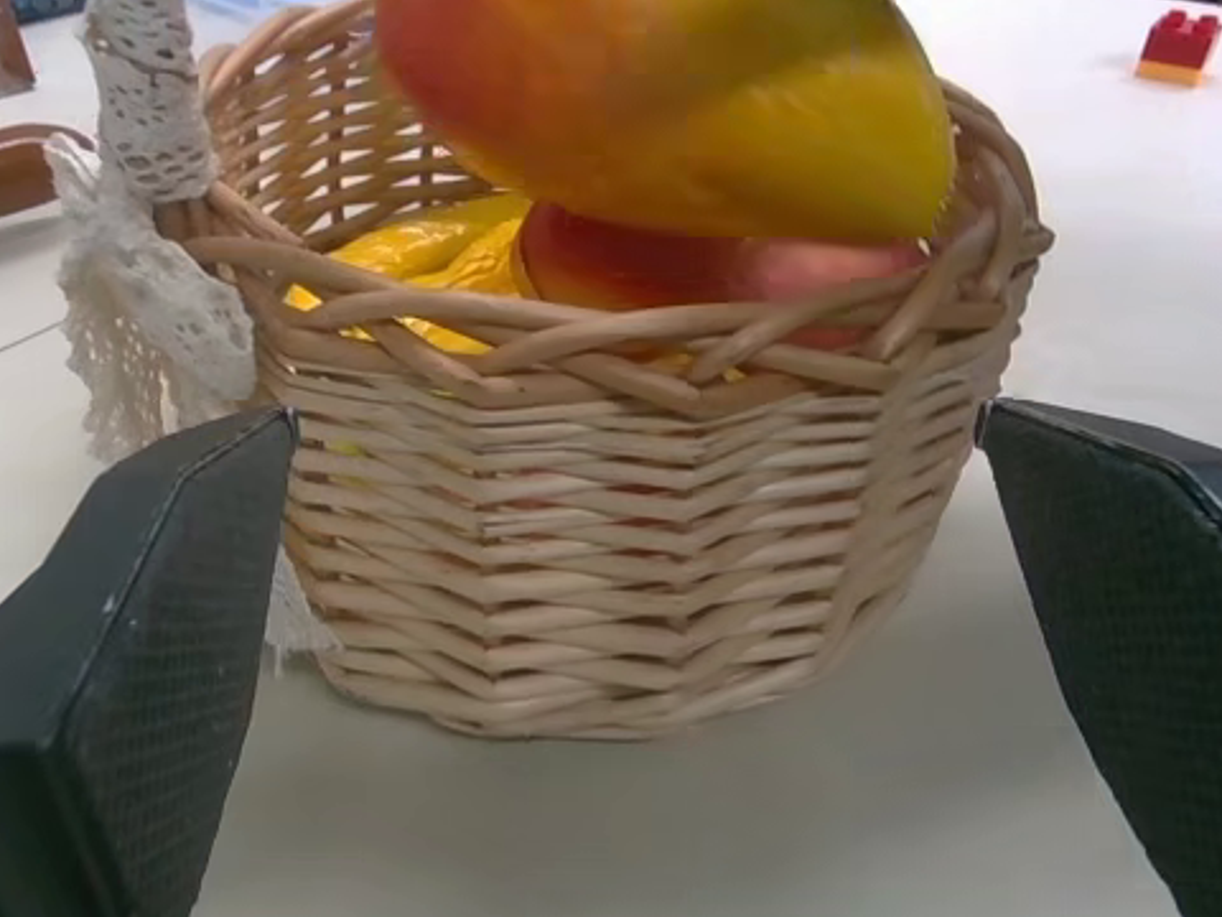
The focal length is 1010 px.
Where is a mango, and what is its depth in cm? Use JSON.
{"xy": [630, 77], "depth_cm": 16.1}
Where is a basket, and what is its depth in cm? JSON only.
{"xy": [617, 523], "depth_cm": 16.6}
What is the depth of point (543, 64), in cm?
16.5
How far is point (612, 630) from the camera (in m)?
0.18
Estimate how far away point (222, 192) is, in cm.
18.0
